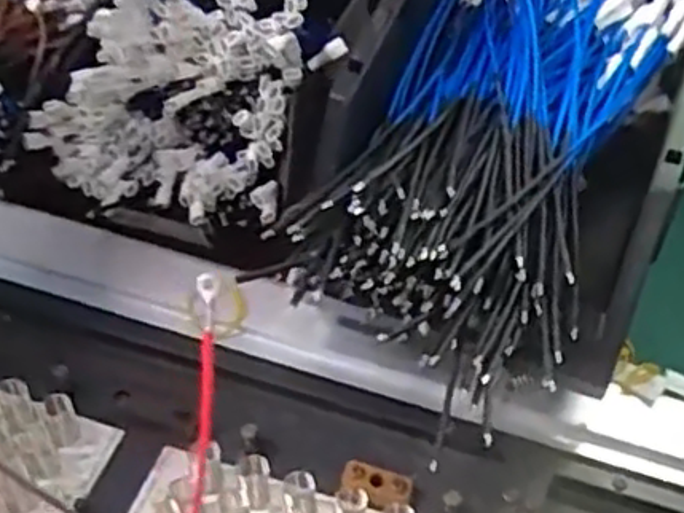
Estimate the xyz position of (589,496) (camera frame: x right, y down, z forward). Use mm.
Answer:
(112, 108, 424)

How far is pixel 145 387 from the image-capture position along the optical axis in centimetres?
45.8

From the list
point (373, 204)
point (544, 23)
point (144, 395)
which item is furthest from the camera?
point (544, 23)

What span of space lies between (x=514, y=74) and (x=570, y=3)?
2.72 inches

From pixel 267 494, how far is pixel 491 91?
21.3cm

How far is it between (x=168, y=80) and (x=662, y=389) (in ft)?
1.011

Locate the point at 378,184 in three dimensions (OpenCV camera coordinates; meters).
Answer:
(0.016, -0.030, 0.414)

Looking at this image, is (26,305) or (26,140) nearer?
(26,305)

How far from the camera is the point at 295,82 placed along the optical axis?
530 millimetres

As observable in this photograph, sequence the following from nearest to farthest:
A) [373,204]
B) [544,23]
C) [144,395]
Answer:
[373,204] → [144,395] → [544,23]

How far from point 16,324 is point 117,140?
4.99 inches

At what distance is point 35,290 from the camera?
505 millimetres

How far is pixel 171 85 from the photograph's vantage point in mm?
540

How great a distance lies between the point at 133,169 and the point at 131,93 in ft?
0.137

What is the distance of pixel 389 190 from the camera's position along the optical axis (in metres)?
0.414

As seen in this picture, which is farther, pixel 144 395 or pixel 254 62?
pixel 254 62

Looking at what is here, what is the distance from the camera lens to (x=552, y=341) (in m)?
0.410

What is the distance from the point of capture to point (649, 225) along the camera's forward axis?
40.2 centimetres

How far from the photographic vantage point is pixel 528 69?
0.476 metres

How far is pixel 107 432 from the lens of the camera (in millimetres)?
450

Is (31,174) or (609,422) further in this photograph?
(31,174)

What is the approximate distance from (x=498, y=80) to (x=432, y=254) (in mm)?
113

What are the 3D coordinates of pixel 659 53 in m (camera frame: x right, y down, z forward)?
(0.160, -0.102, 0.483)
